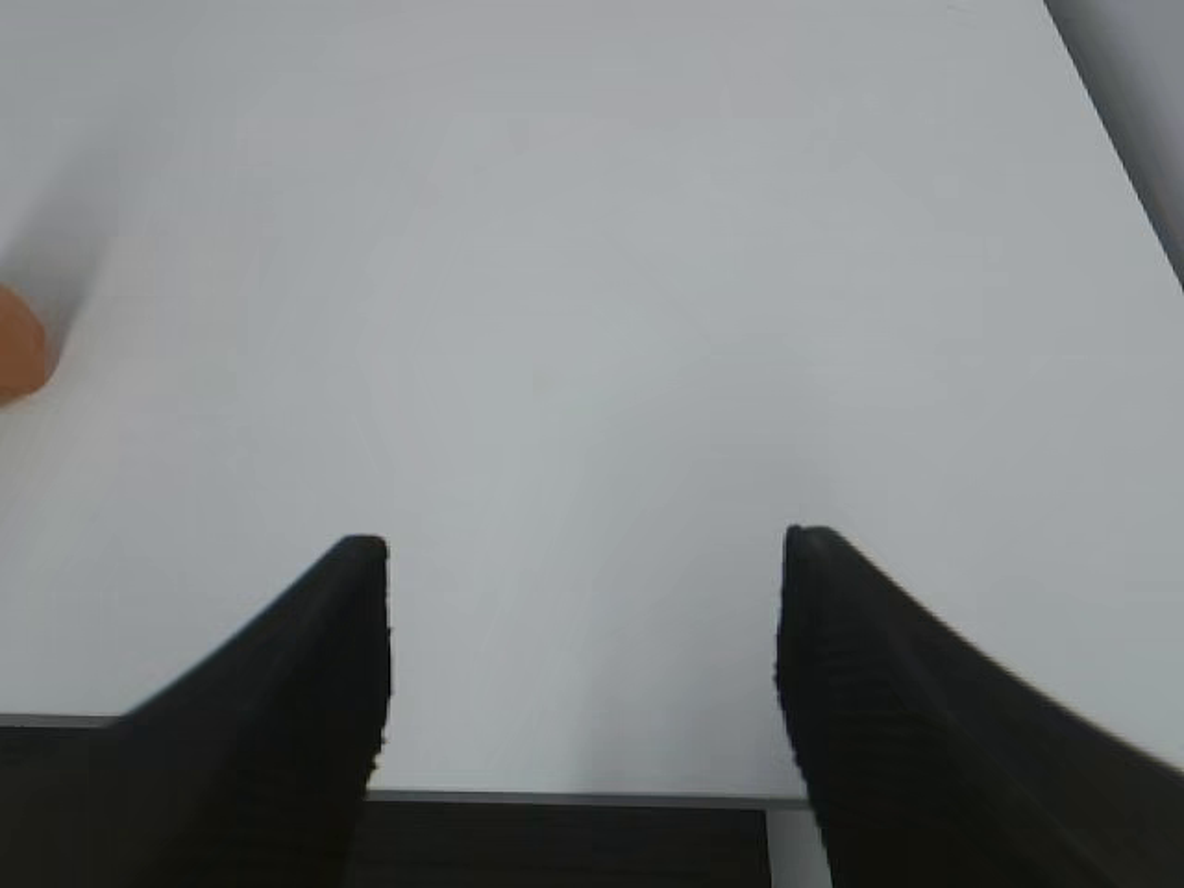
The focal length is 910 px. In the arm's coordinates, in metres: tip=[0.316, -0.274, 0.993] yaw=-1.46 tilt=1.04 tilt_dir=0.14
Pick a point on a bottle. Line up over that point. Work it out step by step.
Bottle: pixel (17, 345)
Going straight down, the gripper lands at: (609, 872)
Offset right in the picture ~ -0.261 m
Offset up in the picture ~ 0.219 m
Picture right, in the arm's axes = (cos(yaw), sin(yaw)) = (cos(-1.46), sin(-1.46)) = (0.111, -0.994)
Picture up, in the arm's axes = (-sin(yaw), cos(yaw)) = (0.994, 0.111)
Move = offset right * picture right + offset up * picture up = -0.261 * (0.111, -0.994) + 0.219 * (0.994, 0.111) = (0.189, 0.284) m
New position = tip + move = (0.316, -0.274) + (0.189, 0.284) = (0.505, 0.010) m
Length of the move = sqrt(0.189**2 + 0.284**2) = 0.341 m
Lined up to begin with (within 0.02 m)? 0.341 >= 0.02, so no
